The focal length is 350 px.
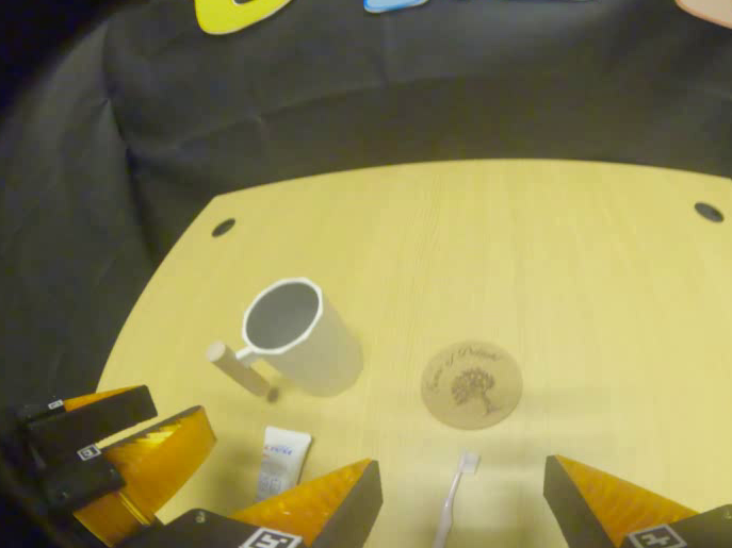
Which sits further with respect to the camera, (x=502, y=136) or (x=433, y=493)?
(x=502, y=136)

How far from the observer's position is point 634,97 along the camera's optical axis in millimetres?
377

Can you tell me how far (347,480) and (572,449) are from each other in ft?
0.620

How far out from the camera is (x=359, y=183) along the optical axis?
643 millimetres

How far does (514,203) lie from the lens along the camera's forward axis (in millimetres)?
464

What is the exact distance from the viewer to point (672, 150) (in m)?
0.411

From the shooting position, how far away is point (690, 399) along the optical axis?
17.6 cm

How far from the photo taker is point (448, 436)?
9.56 inches

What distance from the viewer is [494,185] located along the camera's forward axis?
1.693 feet

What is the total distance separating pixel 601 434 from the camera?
0.194 metres

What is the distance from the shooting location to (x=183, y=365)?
16.61 inches

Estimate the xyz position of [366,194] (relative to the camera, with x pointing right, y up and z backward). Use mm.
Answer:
(-5, 158, -599)

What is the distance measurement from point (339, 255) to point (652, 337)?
0.392 metres

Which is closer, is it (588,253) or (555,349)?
(555,349)

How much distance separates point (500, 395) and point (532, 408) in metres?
0.029

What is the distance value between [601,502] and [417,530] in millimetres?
183

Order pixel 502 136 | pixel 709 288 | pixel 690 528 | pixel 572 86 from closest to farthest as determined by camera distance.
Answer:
1. pixel 690 528
2. pixel 709 288
3. pixel 572 86
4. pixel 502 136

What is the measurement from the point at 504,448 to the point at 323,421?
16.2 cm

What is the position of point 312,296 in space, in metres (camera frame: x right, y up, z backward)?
(-0.045, -0.019, -0.292)

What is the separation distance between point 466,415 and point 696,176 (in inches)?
25.63

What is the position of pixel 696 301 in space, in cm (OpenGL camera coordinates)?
(33.4, -1.4, -24.3)

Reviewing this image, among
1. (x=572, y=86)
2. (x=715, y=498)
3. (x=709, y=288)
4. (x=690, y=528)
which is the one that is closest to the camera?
(x=690, y=528)

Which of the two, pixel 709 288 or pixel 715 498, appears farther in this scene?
pixel 709 288
